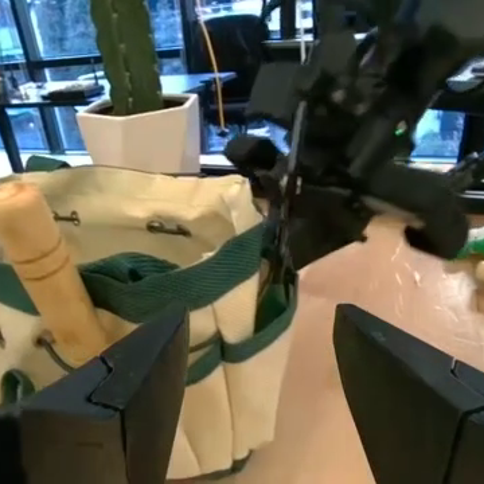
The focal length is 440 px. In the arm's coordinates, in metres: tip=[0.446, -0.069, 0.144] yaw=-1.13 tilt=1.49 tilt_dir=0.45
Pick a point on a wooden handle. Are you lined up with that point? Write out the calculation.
Wooden handle: at (43, 274)
Spot straight below the gripper: below the picture
Gap right in the picture ≈ -0.066 m
Gap up in the picture ≈ 0.030 m
Picture right, in the arm's axes = (cos(yaw), sin(yaw)) = (cos(-1.13), sin(-1.13)) = (0.427, -0.904)
Picture up, in the arm's axes = (-sin(yaw), cos(yaw)) = (0.904, 0.427)
Move = gap right × picture right + gap up × picture up = -0.066 × (0.427, -0.904) + 0.030 × (0.904, 0.427) = (-0.001, 0.072) m
Target = tip + move = (0.446, -0.069) + (-0.001, 0.072) = (0.445, 0.003) m
Distance to move = √((-0.001)² + 0.072²) = 0.072 m
Lined up (within 0.02 m)? 0.072 ≥ 0.02, so no
